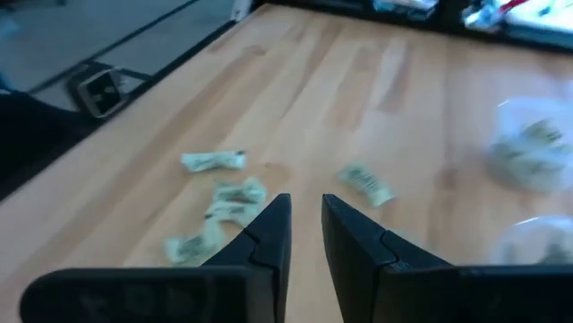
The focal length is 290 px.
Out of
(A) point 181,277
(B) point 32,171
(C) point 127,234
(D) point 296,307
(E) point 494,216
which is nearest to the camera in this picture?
(A) point 181,277

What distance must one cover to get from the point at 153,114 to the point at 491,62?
51.5 cm

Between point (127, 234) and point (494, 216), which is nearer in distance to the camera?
point (127, 234)

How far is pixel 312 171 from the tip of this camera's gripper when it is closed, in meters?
0.186

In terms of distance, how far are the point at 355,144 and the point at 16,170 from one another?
0.346 m

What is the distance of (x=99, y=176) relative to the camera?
28.4cm

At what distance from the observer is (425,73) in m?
0.437

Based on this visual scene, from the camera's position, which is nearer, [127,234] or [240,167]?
[127,234]

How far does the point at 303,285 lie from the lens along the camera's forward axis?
0.711 feet

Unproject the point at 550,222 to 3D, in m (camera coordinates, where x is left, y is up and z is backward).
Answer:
(-0.183, -0.043, -0.199)

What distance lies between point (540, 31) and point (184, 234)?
0.660 m

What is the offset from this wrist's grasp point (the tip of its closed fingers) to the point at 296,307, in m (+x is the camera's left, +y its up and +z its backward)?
(0.002, -0.086, -0.098)

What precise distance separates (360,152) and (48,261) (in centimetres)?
29.4

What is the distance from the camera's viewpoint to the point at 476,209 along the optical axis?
26.8 cm

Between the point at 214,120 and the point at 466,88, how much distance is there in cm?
35.0

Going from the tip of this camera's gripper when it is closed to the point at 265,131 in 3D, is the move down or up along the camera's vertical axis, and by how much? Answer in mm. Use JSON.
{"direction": "up", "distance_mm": 51}

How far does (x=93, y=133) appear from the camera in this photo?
326mm

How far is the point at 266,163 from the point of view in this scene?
0.987 ft

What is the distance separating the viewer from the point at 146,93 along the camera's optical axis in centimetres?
38.1

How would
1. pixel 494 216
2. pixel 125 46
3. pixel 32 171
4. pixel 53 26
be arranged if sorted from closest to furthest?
pixel 494 216 < pixel 32 171 < pixel 125 46 < pixel 53 26

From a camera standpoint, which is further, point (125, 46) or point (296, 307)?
point (125, 46)

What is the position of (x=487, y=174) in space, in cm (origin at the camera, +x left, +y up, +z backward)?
(-21.0, -1.5, -29.8)

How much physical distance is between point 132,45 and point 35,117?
2.194 metres

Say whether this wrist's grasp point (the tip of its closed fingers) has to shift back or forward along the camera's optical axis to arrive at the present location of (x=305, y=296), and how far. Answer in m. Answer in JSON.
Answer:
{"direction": "forward", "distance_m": 0.103}

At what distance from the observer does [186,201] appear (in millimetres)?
266

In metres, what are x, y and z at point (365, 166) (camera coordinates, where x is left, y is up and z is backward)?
(-0.084, -0.006, -0.301)

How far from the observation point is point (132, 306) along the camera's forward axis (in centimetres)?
3.4
